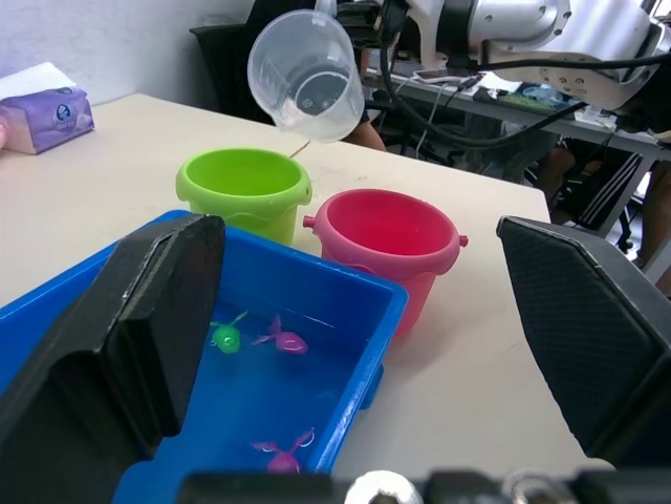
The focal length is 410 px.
the surface at (601, 297) camera distance (centimeters) ... 6.4
the surface at (436, 47) distance from the surface at (401, 202) (centimeters) ... 12.2
the surface at (262, 174) depth from viewpoint (centimeters) ... 39.3
the surface at (401, 202) camera distance (centimeters) ... 35.0
farther item, the surface at (436, 47) vs the surface at (49, 63) ... surface at (49, 63)
the surface at (239, 330) distance from lens (centimeters) ... 29.8
the surface at (387, 270) depth (centimeters) ... 27.5
